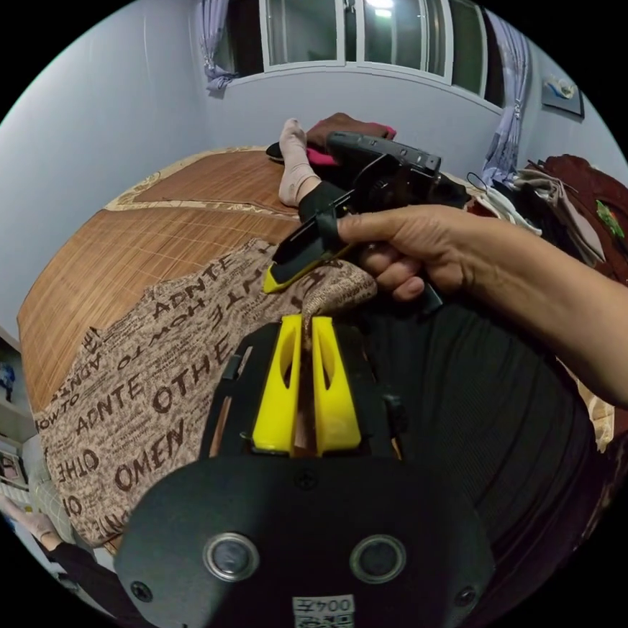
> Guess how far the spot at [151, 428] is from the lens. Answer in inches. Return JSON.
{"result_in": 8.6}
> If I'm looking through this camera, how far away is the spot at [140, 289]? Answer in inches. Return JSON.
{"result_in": 17.1}
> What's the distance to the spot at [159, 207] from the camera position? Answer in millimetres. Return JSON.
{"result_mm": 784}
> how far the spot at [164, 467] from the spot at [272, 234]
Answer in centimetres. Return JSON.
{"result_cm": 61.0}
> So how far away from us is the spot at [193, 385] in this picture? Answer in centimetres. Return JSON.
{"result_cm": 27.3}
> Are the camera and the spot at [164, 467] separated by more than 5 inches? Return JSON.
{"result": true}
